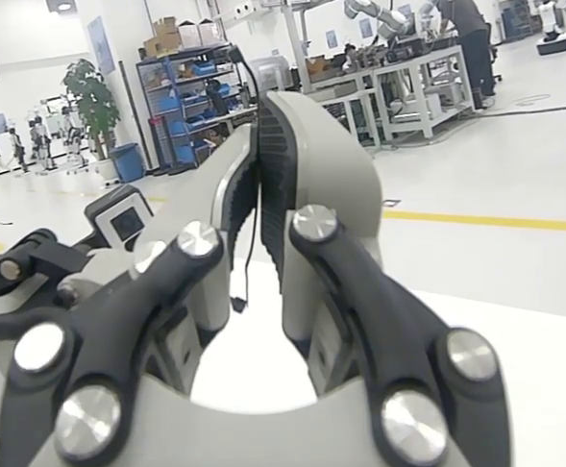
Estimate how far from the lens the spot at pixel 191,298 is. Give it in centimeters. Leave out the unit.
10
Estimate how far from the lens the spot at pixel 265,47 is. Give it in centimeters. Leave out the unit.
600
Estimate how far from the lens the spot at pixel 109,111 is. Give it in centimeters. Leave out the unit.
455
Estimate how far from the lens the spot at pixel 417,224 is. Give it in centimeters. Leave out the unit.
253
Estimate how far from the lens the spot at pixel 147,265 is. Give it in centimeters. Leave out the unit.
10
